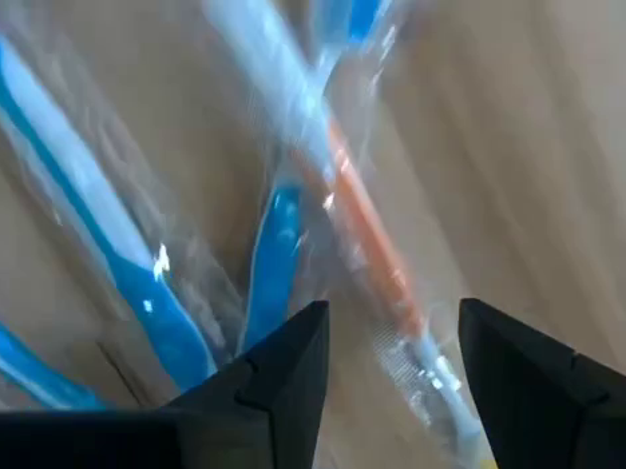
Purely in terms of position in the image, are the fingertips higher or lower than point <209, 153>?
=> In the image, the fingertips appear lower than point <209, 153>.
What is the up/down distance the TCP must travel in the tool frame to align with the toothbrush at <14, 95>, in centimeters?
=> For the arm to point straight at the toothbrush at <14, 95>, its up/down shift in the gripper's own frame is 5.2 cm up.
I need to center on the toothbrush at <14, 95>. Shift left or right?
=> Aligning the TCP with the toothbrush at <14, 95> requires a shift to the left.
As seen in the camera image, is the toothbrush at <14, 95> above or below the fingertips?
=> In the camera image, the toothbrush at <14, 95> is above the fingertips.
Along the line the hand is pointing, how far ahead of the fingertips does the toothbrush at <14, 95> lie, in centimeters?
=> In the gripper's forward direction, the gap from the tips to the toothbrush at <14, 95> measures 1.1 cm.
